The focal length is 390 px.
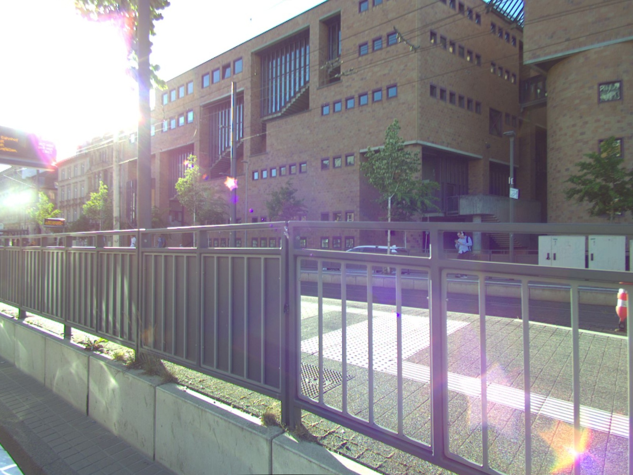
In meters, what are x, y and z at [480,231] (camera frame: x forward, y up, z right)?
(30.70, 0.46, 12.31)

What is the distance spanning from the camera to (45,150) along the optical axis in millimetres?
8695

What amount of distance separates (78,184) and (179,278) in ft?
197

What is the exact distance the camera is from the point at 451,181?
3287 cm

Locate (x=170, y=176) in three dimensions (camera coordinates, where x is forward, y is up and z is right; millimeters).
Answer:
(49648, 7676, -18806)

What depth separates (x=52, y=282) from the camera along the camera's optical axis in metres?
3.81

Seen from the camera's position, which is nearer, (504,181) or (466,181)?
(466,181)

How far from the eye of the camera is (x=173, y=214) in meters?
53.2

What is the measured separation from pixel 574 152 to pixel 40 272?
2902 centimetres

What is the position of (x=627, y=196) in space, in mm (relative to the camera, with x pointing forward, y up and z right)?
(19581, 1844, 14531)

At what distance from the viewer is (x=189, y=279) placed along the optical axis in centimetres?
1577

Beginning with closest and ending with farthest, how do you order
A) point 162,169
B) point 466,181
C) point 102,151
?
point 466,181
point 162,169
point 102,151

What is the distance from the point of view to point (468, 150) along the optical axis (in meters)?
32.2

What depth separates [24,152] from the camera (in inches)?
329

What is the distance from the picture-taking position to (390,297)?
1043 cm

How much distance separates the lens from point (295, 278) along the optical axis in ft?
48.3

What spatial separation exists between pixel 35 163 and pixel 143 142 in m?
7.56

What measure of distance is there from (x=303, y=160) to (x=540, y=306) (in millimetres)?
27124

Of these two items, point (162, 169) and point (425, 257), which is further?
point (162, 169)

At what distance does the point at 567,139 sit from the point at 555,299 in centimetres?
2032

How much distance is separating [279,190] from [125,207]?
29747mm

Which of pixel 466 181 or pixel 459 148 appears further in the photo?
pixel 466 181

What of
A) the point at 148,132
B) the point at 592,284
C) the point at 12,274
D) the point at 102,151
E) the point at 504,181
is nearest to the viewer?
the point at 148,132
